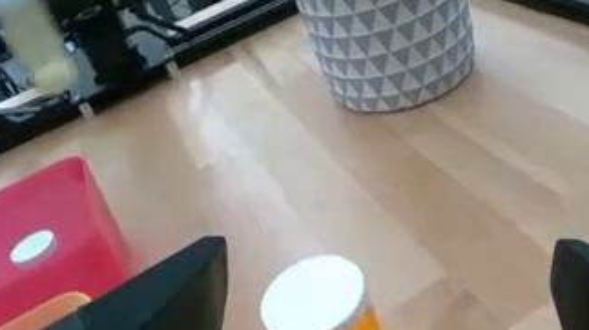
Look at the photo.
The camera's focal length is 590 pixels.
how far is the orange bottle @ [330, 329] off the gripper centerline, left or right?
For the orange bottle @ [330, 329]: 13 mm left.
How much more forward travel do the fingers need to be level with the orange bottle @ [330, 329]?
That'd be 95 mm.
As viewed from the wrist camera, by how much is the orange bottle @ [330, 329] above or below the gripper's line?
83 mm down in the wrist view.
